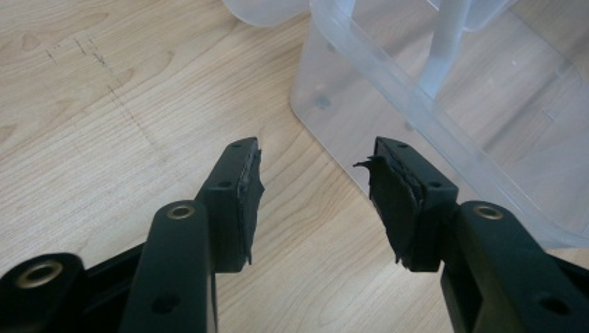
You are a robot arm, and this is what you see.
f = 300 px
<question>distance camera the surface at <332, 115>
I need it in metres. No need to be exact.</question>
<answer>0.20 metres</answer>
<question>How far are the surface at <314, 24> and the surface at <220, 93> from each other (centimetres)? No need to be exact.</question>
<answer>10 centimetres</answer>
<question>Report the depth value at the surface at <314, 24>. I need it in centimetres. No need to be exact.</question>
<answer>17 centimetres</answer>
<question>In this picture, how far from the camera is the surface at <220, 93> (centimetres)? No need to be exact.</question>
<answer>24 centimetres</answer>
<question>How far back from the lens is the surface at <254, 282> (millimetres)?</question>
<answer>191 millimetres</answer>
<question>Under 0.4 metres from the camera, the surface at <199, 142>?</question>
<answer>yes</answer>
